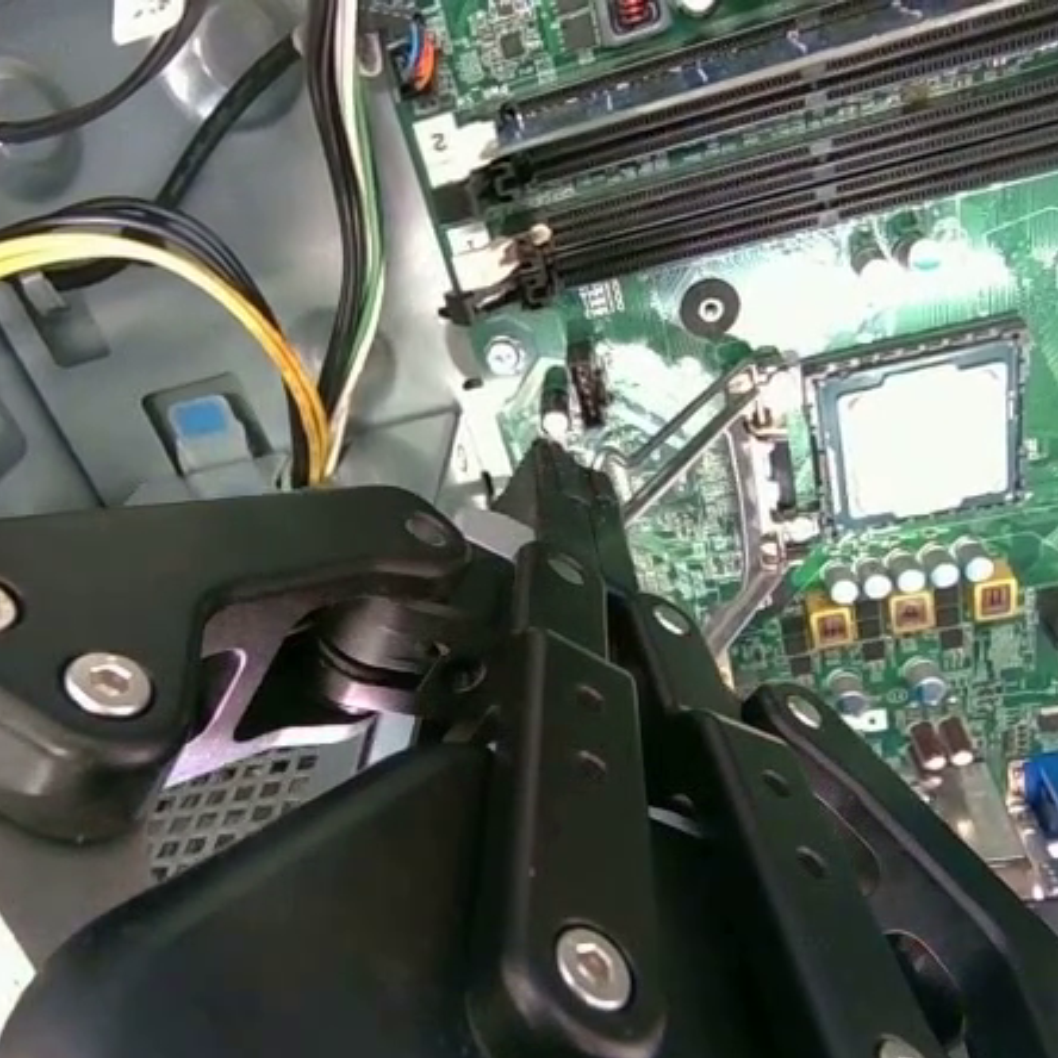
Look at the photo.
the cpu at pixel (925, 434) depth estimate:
20 centimetres
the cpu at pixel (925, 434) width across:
4 centimetres
